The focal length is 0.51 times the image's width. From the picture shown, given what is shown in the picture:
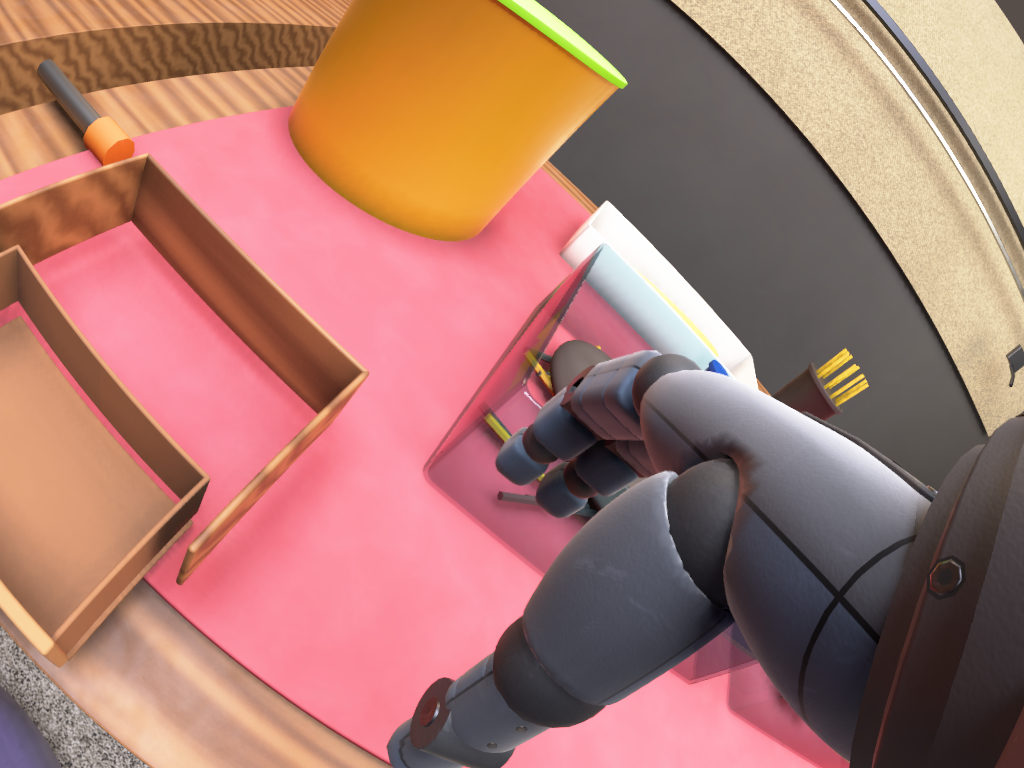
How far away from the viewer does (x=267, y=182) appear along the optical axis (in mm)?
453

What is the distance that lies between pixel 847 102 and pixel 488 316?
4.734 ft

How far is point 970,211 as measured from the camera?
3.893 ft

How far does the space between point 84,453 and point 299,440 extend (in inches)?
5.34

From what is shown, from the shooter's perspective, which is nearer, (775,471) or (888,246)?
(775,471)

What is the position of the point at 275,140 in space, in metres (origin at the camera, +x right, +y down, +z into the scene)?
(-0.263, -0.271, 0.498)

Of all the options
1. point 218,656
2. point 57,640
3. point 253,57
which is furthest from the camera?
point 253,57

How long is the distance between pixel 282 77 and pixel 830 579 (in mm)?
806

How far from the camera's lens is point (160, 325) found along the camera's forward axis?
0.988ft

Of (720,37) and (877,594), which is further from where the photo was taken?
(720,37)

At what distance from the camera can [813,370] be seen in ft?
2.735

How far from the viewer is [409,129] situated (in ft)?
1.516

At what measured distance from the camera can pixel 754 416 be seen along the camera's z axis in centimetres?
7.5

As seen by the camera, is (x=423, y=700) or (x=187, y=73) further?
(x=187, y=73)

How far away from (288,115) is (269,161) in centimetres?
12.1

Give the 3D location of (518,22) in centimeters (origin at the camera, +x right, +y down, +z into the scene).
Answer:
(0.6, -31.7, 38.4)

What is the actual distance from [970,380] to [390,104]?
2112 mm

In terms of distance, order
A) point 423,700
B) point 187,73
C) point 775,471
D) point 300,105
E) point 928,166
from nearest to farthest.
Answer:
point 775,471 < point 423,700 < point 300,105 < point 187,73 < point 928,166

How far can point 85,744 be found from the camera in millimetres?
514

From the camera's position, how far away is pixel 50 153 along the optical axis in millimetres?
298

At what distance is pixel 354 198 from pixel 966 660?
57.6 centimetres

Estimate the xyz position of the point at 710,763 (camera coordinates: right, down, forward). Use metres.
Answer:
(0.188, 0.359, 0.381)

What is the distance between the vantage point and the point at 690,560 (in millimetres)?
66
